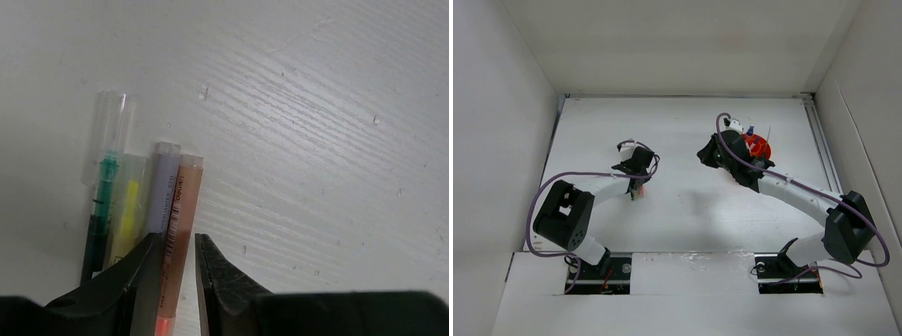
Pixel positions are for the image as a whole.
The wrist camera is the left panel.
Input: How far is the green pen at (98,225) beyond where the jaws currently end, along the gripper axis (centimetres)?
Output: approximately 0.7 cm
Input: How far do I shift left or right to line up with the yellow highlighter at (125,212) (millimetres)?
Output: left: 24 mm
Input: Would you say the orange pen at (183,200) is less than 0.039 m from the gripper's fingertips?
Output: yep
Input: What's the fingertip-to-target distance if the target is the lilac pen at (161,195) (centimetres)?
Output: approximately 2.2 cm
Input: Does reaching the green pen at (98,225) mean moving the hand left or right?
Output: left
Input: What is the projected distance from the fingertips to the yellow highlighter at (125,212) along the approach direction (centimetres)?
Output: approximately 1.2 cm
